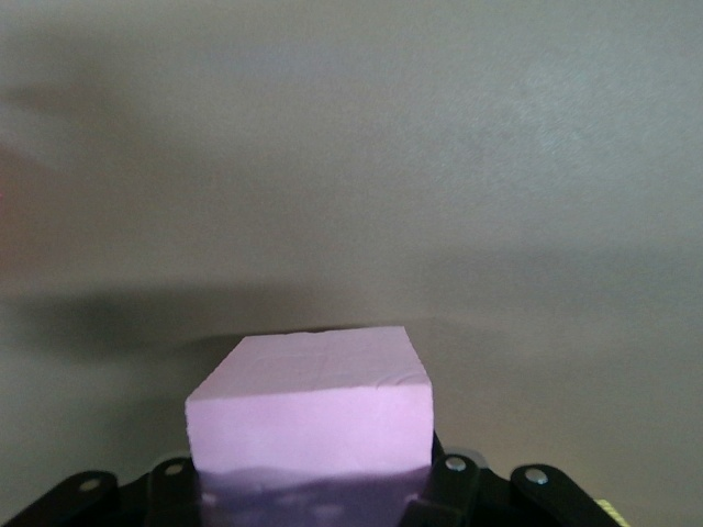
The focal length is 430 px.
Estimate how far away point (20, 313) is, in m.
0.21
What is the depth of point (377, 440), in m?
0.10
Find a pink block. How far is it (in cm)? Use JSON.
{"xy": [321, 412], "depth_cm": 10.1}
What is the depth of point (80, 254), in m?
0.20
